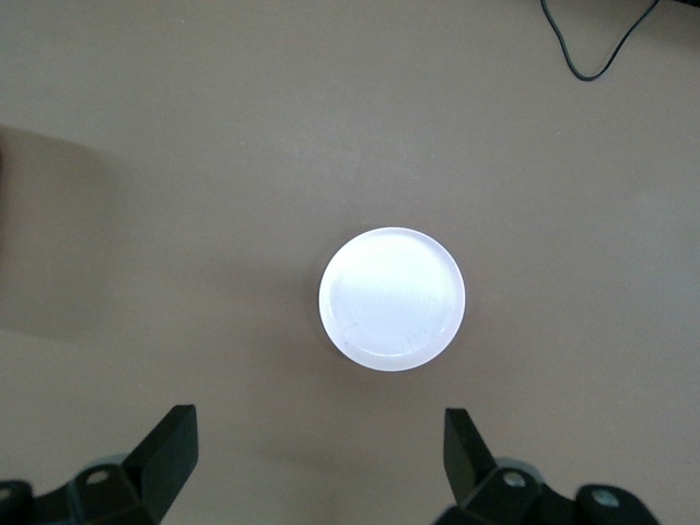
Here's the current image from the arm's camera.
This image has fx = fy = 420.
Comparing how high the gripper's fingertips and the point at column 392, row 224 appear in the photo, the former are lower.
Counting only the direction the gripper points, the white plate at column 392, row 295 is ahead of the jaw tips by 38 cm.
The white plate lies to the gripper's right.
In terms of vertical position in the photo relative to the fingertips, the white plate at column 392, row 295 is further up.
